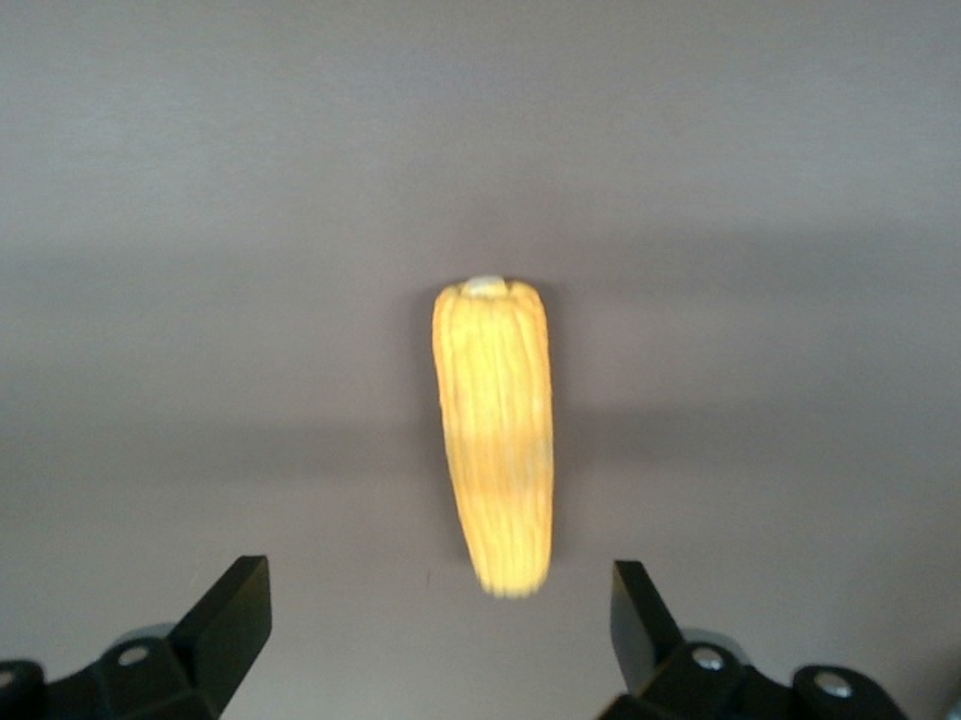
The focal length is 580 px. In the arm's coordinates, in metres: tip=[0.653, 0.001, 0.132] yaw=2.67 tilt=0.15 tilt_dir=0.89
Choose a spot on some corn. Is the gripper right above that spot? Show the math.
Corn: at (497, 426)
Spot straight below the gripper: (463, 444)
Gap right in the image ≈ 0.015 m
Gap up in the image ≈ 0.009 m
Image right, in the arm's axes = (cos(yaw), sin(yaw)) = (cos(2.67), sin(2.67)) = (-0.891, 0.454)
Image up, in the arm's axes = (-sin(yaw), cos(yaw)) = (-0.454, -0.891)
Move = gap right × image right + gap up × image up = 0.015 × (-0.891, 0.454) + 0.009 × (-0.454, -0.891) = (-0.017, -0.001) m
Goal = tip + move = (0.653, 0.001) + (-0.017, -0.001) = (0.636, 0.000) m
Distance to move = √((-0.017)² + (-0.001)²) = 0.017 m
Lined up (within 0.02 m)? 0.017 < 0.02, so yes
